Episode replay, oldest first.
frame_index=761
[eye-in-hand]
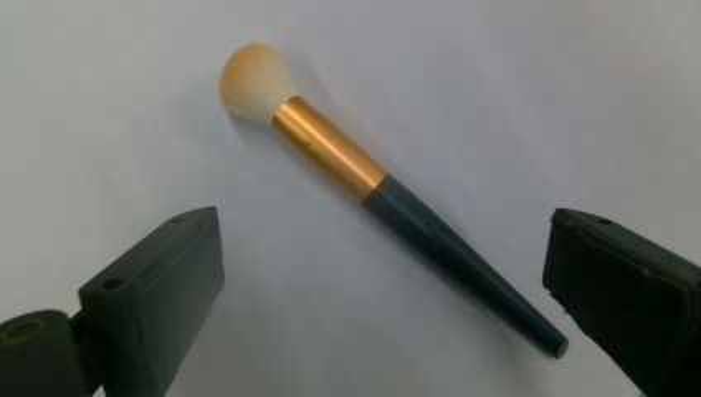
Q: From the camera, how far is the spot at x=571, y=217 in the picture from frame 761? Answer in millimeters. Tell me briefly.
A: 84 millimeters, roughly.
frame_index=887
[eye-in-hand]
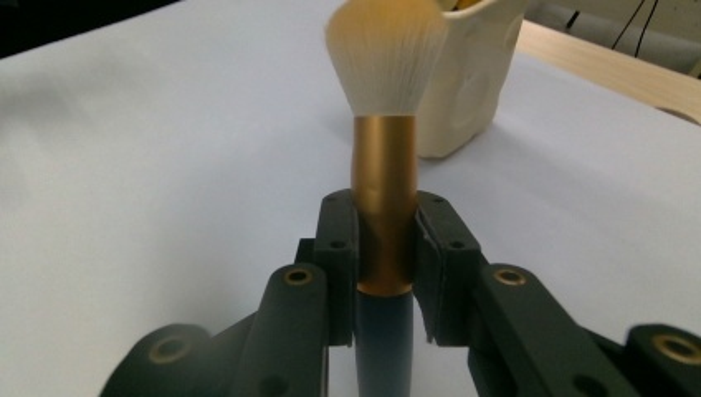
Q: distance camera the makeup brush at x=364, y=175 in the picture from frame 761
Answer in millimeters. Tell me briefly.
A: Roughly 135 millimeters.
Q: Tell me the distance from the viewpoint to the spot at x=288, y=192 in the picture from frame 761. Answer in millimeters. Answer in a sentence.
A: It's about 152 millimeters away.
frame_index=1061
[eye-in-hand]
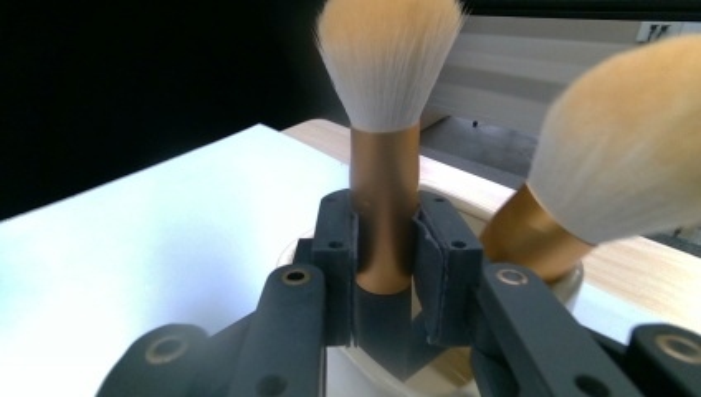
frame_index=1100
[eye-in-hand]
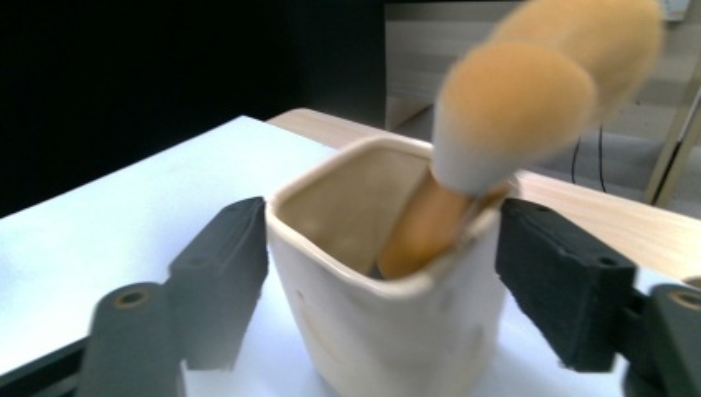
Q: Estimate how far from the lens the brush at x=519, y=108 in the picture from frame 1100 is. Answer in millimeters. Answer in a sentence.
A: That's 82 millimeters.
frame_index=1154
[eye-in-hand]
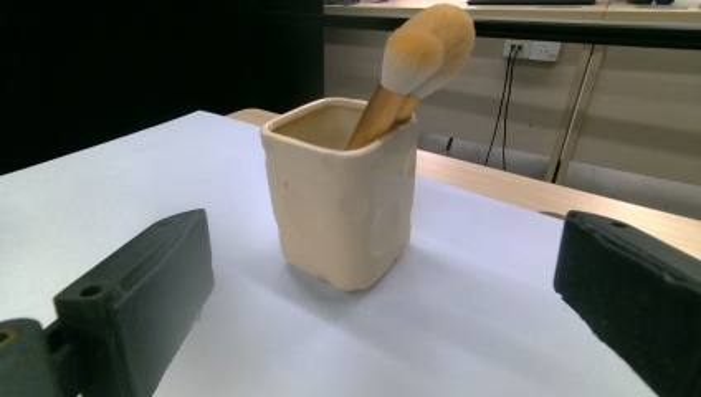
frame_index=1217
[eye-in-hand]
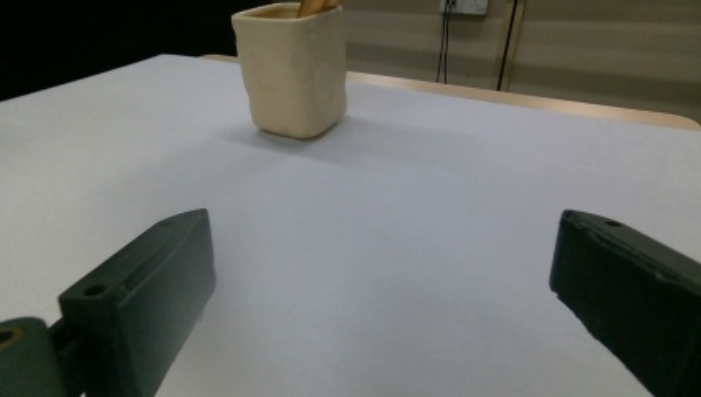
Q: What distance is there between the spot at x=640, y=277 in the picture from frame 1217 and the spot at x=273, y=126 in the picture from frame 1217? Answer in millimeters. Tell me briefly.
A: 321 millimeters
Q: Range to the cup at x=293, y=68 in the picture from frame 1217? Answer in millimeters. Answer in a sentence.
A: Its depth is about 303 millimeters.
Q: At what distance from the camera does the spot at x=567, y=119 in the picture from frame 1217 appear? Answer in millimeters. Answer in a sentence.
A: The depth is 361 millimeters.
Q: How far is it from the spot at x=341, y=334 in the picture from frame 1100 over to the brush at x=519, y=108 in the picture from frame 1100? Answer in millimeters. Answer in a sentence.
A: The distance is about 97 millimeters.
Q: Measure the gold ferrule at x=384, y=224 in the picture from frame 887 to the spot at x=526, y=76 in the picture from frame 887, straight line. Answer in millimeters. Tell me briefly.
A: Looks like 303 millimeters.
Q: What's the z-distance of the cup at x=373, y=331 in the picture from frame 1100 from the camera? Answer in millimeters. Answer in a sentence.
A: It's roughly 114 millimeters from the lens.
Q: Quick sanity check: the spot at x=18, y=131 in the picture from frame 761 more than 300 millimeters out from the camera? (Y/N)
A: N
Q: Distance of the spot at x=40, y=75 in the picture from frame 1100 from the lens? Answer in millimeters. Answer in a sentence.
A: I'd estimate 723 millimeters.
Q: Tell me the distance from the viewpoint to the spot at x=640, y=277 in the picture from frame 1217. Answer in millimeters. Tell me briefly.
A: 67 millimeters, roughly.
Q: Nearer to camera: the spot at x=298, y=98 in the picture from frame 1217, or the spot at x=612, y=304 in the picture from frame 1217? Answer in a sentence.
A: The spot at x=612, y=304 in the picture from frame 1217 is nearer the lens.
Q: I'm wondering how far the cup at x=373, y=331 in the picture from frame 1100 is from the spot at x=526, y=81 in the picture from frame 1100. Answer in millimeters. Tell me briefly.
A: approx 83 millimeters
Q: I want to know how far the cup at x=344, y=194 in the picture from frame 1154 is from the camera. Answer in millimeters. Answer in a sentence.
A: The camera is 200 millimeters from the cup at x=344, y=194 in the picture from frame 1154.
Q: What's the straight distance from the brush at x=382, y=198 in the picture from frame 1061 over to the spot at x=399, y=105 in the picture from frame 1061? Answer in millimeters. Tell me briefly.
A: 23 millimeters or so.
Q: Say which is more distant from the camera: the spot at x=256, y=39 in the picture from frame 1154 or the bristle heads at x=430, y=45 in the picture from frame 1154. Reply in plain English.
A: The spot at x=256, y=39 in the picture from frame 1154, I'd say.
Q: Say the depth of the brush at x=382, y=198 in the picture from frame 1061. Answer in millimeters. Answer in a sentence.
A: That's 88 millimeters.
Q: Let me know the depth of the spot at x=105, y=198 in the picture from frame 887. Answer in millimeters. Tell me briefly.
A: Estimated at 269 millimeters.
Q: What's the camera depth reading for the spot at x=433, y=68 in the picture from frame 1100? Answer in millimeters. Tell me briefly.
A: Somewhere near 1472 millimeters.
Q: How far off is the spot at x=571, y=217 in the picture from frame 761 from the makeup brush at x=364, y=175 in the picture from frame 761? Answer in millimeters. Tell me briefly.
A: approx 70 millimeters
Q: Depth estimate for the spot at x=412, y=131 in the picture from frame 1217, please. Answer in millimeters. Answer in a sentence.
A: It's roughly 354 millimeters from the lens.
